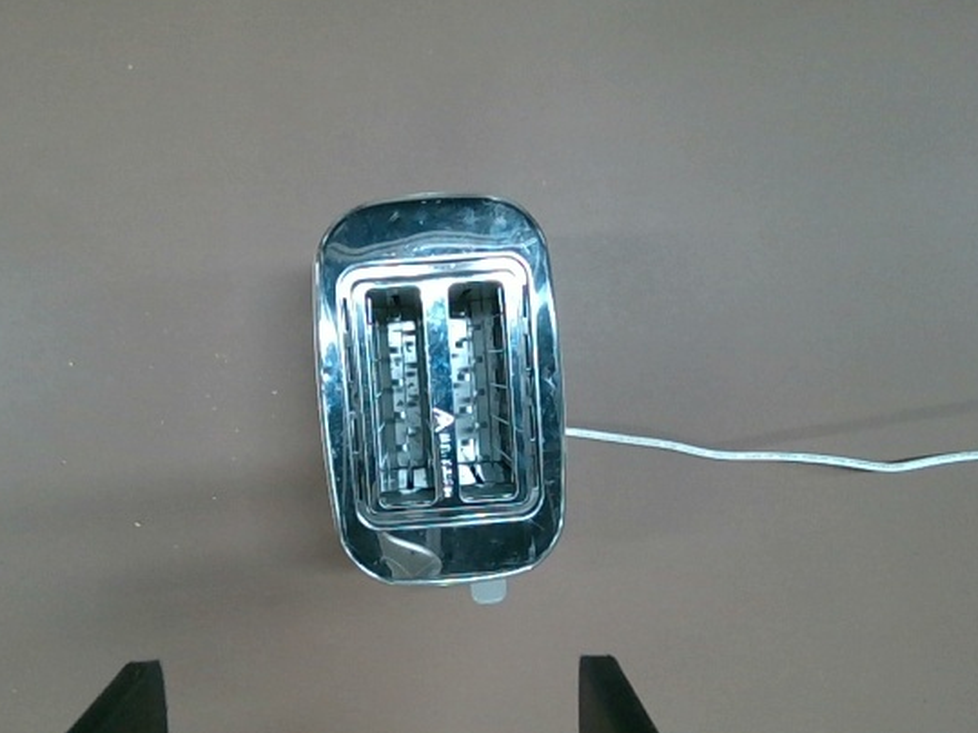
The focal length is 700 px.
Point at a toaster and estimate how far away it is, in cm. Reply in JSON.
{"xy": [441, 392], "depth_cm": 44.3}
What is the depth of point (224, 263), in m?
0.607
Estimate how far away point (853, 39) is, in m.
0.594
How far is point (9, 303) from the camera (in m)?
0.608
